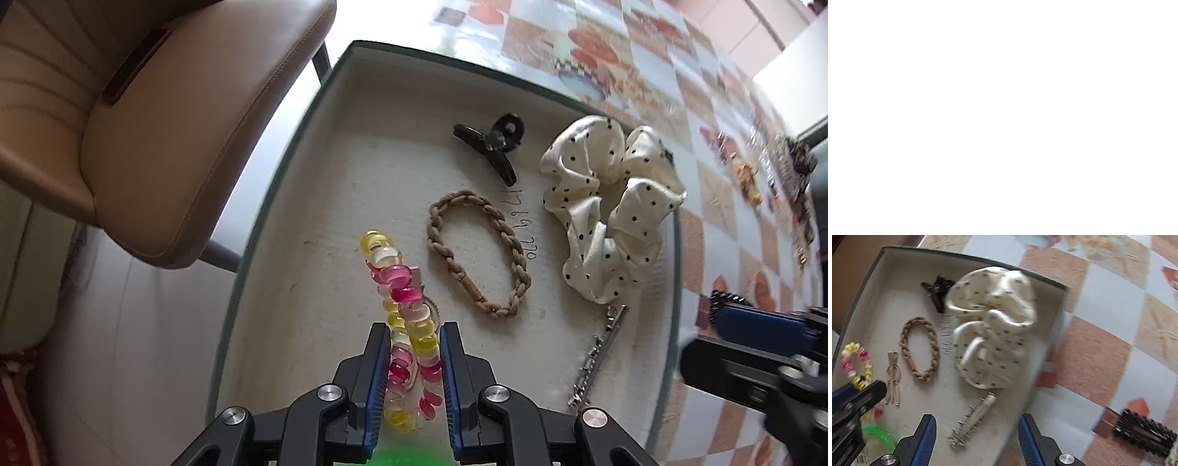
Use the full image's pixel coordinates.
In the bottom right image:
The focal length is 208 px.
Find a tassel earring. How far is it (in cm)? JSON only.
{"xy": [893, 380], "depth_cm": 21.0}
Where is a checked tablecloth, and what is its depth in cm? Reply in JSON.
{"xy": [1100, 346], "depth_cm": 16.2}
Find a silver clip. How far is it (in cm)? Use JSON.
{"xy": [974, 421], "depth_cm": 18.4}
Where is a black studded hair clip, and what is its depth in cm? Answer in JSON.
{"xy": [1145, 432], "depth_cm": 13.7}
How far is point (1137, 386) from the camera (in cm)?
14.9
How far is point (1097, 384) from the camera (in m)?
0.161
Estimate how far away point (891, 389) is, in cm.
21.0
